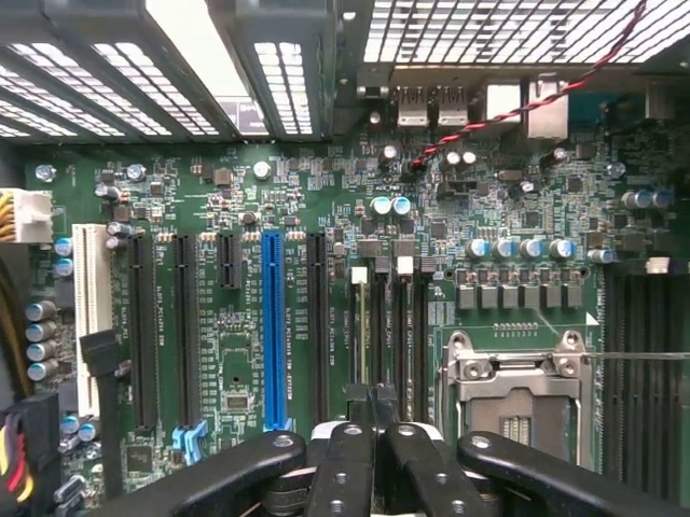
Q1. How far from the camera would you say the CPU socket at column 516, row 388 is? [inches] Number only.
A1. 8.1

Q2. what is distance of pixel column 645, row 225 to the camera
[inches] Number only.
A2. 8.2

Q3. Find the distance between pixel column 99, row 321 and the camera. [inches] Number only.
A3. 7.5

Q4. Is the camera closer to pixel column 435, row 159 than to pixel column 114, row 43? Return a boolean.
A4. False

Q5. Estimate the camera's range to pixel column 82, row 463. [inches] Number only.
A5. 8.0

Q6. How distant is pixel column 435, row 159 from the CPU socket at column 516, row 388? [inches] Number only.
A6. 4.6

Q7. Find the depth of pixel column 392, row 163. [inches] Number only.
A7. 8.0

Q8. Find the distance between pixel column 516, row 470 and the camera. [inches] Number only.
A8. 3.5

